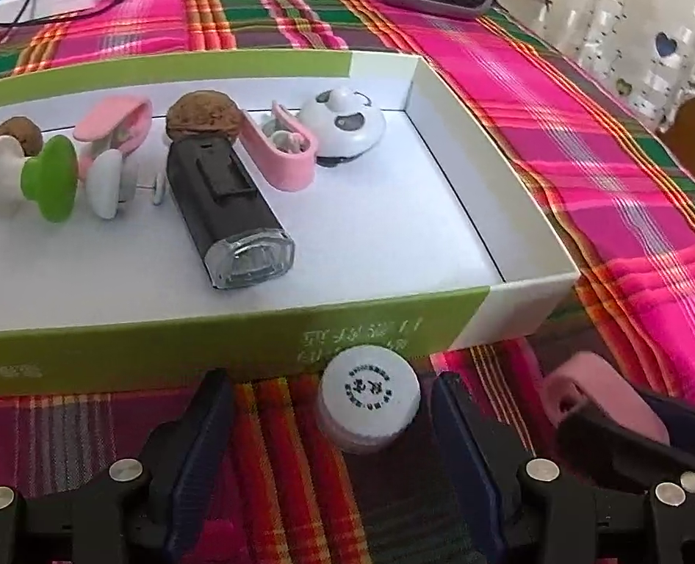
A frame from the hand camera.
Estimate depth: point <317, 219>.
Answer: 17.4 centimeters
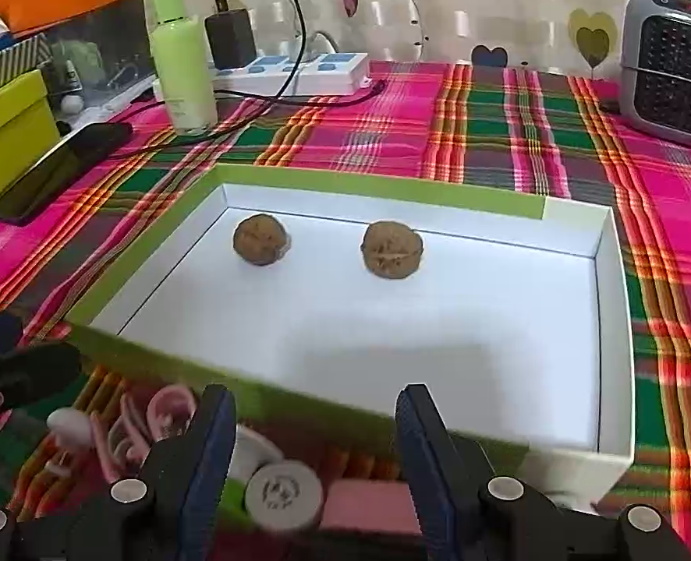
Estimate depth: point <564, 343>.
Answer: 20.7 centimeters
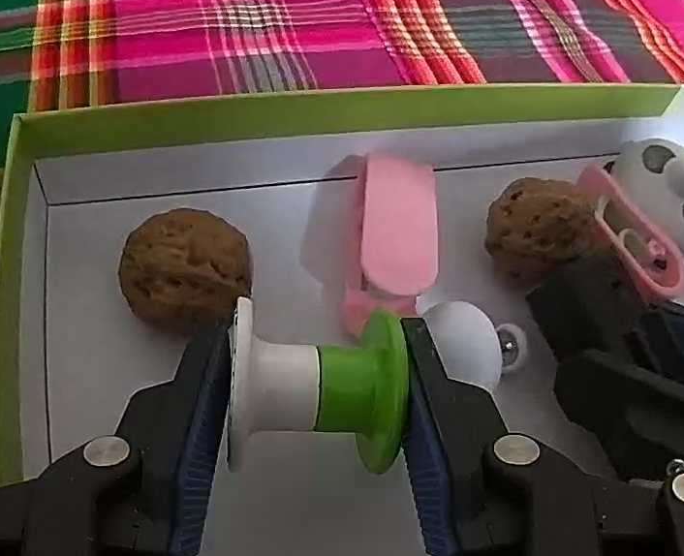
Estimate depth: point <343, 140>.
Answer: 15.5 centimeters
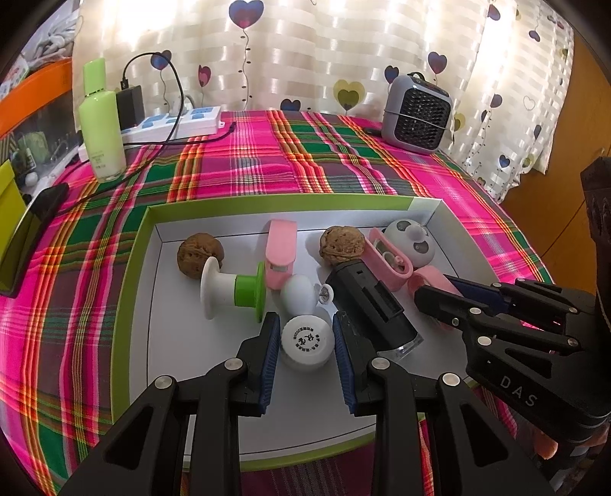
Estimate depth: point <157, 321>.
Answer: 11.7 centimeters
